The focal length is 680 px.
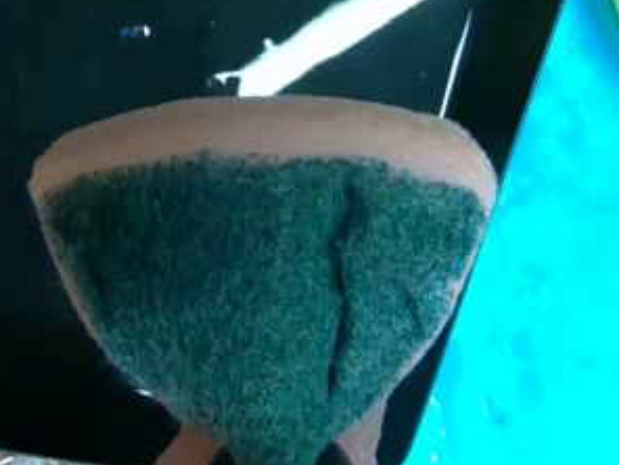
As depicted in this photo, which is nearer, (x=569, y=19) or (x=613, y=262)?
(x=569, y=19)

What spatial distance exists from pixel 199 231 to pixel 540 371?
23.0 centimetres

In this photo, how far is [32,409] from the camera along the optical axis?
21.8 cm

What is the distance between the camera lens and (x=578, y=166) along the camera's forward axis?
0.252 metres

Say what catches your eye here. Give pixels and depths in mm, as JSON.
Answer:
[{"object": "sponge", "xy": [268, 273], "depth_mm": 72}]

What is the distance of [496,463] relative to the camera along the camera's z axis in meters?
0.276

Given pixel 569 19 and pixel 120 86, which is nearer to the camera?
pixel 120 86

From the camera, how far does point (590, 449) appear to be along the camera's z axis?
0.283 meters

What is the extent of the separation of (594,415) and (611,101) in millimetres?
125

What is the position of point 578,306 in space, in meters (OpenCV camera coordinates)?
(0.103, 0.029, 0.266)

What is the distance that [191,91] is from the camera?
218mm

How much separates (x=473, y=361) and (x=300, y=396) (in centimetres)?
20.1

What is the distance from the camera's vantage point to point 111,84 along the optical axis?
213mm

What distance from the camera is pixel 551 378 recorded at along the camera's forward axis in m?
0.271

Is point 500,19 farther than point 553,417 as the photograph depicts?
No

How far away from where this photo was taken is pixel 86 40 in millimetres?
208

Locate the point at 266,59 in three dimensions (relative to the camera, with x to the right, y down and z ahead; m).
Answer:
(-0.014, -0.056, 0.221)

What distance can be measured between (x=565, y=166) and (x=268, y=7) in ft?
0.398
